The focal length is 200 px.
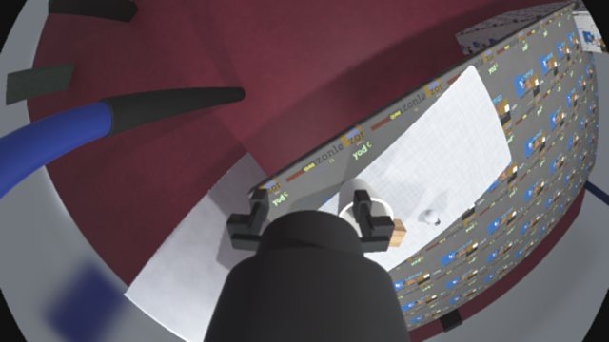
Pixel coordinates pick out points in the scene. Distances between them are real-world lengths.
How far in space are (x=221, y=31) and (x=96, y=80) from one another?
1441 millimetres

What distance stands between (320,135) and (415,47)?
81.8 cm

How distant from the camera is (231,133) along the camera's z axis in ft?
3.928

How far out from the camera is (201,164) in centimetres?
129.1

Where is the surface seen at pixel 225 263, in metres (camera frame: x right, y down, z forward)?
(-0.273, 0.323, 0.619)

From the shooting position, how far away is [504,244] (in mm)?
378

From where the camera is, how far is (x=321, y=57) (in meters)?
1.002

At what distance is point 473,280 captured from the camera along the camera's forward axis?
17.28 inches

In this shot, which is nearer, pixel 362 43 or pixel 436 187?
pixel 436 187

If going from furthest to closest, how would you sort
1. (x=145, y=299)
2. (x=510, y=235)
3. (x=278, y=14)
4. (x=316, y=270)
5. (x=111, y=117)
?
(x=278, y=14)
(x=510, y=235)
(x=145, y=299)
(x=111, y=117)
(x=316, y=270)

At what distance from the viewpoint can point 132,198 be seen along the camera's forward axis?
1473 millimetres

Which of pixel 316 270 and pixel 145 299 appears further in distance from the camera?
pixel 145 299

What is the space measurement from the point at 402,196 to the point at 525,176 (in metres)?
0.392

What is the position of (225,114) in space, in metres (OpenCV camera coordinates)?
(-0.490, -0.349, 1.152)

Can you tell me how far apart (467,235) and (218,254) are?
0.747m

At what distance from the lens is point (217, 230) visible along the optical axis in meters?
0.675

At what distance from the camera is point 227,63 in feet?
3.376
